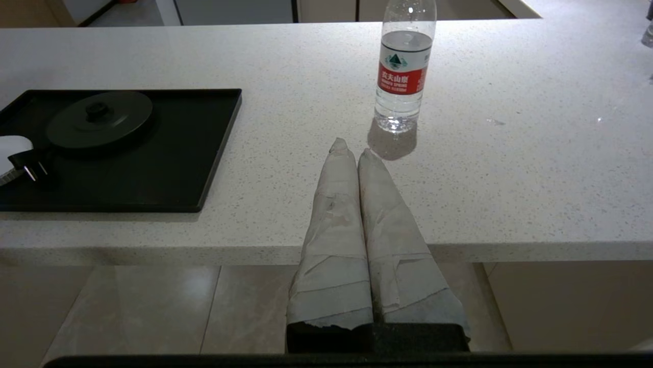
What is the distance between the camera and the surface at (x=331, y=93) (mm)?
Approx. 533mm.
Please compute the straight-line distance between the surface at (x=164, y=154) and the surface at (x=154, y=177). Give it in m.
Approx. 0.042m.
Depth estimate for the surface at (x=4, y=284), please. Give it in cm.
Approx. 92.8cm.
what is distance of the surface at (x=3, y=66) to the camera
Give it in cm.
Approx. 62.4cm.
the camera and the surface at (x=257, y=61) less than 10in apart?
Nope.
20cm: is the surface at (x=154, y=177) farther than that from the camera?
Yep.
